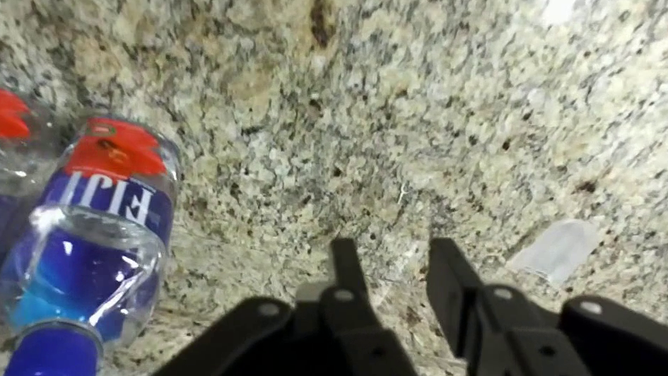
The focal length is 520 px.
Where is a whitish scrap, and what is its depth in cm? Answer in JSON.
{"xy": [557, 251], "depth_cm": 42.1}
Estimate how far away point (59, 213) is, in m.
0.22
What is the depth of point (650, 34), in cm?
32.2
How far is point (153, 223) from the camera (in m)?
0.25
